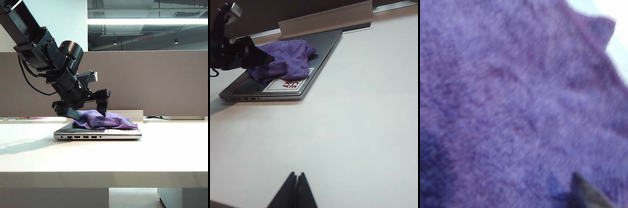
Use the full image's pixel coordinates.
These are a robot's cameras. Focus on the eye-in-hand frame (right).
Tell me the horizontal and vertical moves to align the end effector with the rag @ x=464, y=89. I need it in inches. Leave out the unit. Count right and down as positive.
(0.1, -0.7)
